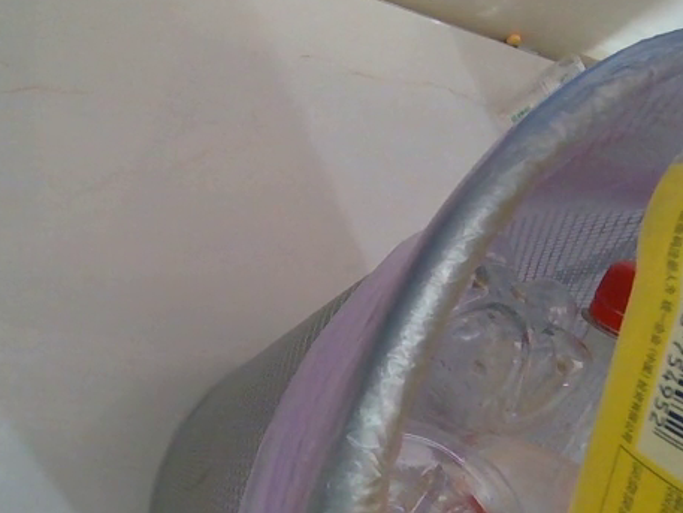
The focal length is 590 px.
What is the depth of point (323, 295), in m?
0.388
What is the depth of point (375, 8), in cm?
45.4
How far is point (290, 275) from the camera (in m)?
0.382
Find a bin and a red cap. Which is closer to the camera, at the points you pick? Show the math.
Bin: pixel (405, 382), depth ~ 7.8 cm
Red cap: pixel (614, 295), depth ~ 18.1 cm
Depths: 7.8 < 18.1
Closer to the camera: bin
